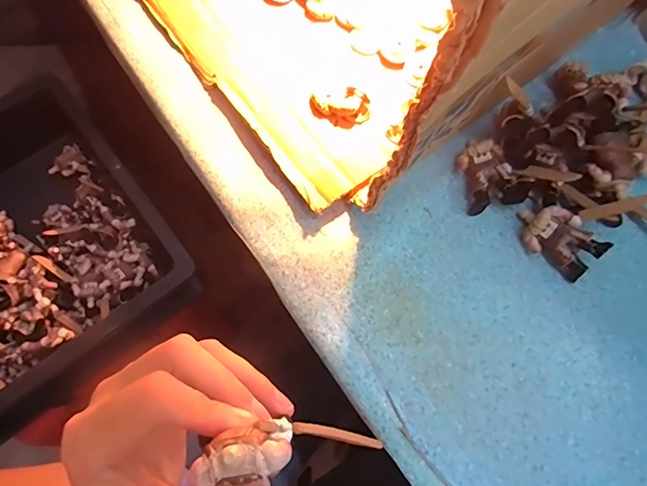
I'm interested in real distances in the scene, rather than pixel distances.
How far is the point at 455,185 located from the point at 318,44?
0.163 metres

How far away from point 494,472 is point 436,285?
0.411ft

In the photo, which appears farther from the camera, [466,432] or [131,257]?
[131,257]

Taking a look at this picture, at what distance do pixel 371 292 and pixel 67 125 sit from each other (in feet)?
1.597

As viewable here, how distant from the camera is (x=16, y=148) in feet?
1.762

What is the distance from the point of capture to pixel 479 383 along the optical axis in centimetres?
30.4

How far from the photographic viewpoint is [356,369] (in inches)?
11.82

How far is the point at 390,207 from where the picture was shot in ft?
1.093

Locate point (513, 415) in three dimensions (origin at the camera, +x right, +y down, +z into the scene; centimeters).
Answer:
(12.7, 11.6, 30.1)

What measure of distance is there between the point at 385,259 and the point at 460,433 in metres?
0.126

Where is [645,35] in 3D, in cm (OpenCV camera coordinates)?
(29.0, -18.7, 39.9)

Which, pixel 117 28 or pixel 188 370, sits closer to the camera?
pixel 188 370

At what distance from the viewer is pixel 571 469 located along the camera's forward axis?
11.63 inches

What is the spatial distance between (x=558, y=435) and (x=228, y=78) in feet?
1.169

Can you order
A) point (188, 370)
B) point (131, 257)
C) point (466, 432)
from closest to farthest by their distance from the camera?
point (188, 370) → point (466, 432) → point (131, 257)

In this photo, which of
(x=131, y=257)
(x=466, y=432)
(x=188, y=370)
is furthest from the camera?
(x=131, y=257)

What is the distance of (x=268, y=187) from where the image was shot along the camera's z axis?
1.086 ft

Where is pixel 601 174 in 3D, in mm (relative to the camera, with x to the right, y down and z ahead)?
(197, -49, 315)

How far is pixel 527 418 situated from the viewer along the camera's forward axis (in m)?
0.301

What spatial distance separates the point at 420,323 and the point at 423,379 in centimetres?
3.7

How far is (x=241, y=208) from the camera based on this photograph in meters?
0.324

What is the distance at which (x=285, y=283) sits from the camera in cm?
31.2

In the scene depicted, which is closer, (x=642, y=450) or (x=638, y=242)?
(x=642, y=450)
